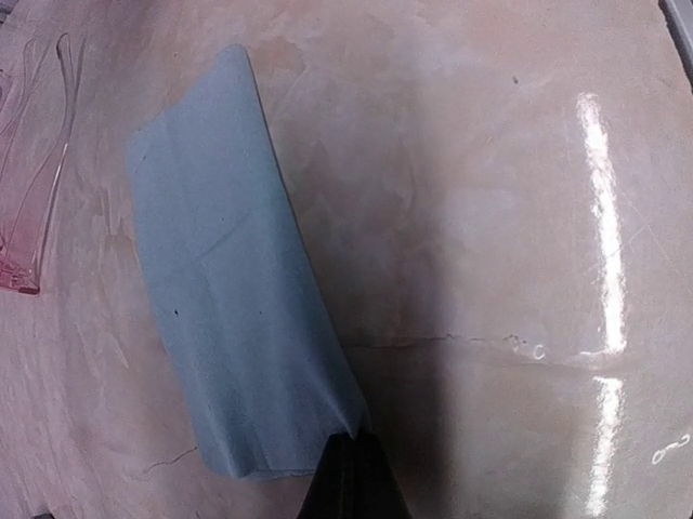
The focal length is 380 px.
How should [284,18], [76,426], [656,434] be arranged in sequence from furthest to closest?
1. [76,426]
2. [284,18]
3. [656,434]

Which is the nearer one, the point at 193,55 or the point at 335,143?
the point at 335,143

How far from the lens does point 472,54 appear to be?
8.8 cm

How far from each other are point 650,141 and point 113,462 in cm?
24.1

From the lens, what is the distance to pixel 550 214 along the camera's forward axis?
81 millimetres

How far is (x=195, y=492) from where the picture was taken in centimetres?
12.2

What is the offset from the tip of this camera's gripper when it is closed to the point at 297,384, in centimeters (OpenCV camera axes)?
(-1.5, -1.6, 0.8)

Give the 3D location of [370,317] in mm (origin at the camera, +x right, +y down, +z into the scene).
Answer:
(6, 15, 98)

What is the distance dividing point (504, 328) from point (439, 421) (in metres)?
0.029

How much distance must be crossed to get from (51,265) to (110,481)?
0.121 meters

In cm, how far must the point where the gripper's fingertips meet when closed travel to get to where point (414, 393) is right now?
2.3

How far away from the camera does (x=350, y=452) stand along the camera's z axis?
83 mm

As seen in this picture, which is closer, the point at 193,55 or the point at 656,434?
the point at 656,434

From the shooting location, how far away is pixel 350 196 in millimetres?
101

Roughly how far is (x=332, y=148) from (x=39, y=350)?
217 millimetres

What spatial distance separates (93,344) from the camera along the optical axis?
0.148m

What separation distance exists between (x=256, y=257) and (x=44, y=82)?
251 millimetres

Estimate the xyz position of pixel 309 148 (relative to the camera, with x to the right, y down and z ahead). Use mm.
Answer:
(-11, -32, 106)

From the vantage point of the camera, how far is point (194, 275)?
11.9cm

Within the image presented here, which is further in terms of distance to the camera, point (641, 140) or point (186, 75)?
point (186, 75)

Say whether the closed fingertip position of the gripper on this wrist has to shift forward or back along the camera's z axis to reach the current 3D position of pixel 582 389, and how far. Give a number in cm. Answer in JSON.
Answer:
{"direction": "back", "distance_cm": 1.8}

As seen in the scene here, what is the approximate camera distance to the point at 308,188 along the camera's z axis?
10.6cm

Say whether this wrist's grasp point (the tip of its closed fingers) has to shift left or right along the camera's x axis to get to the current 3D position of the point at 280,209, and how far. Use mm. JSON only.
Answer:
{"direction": "left", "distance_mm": 20}

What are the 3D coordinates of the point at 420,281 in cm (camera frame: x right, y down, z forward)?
(1.8, 0.5, 9.3)

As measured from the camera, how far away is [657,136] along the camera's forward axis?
0.228ft

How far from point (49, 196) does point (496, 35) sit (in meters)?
0.233

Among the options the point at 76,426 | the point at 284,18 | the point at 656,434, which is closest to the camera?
the point at 656,434
